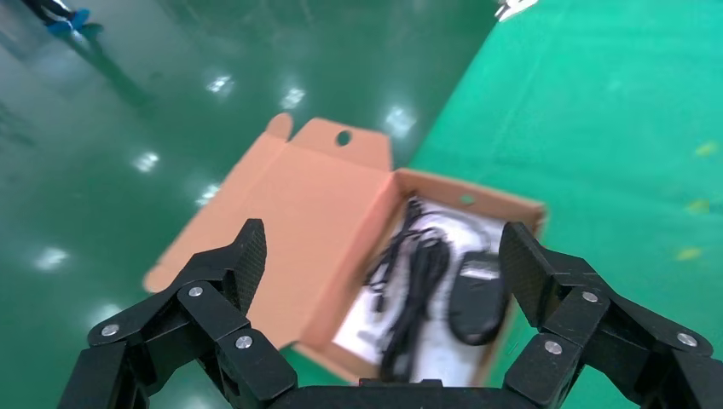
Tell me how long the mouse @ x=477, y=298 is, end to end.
92 mm.
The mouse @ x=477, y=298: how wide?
51 mm.
